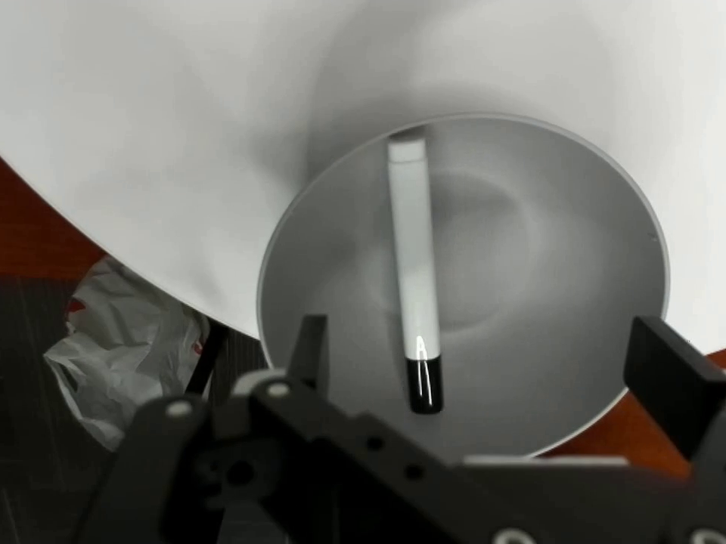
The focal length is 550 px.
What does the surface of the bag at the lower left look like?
It is crinkled and whitish, with a few small red marks.

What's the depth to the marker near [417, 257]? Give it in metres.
0.255 meters

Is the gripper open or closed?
The gripper is open, with its two fingers spread wide apart.

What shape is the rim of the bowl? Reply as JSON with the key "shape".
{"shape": "round"}

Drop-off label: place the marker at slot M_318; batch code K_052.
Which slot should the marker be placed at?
Slot M_318

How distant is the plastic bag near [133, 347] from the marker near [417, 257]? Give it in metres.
0.795 meters

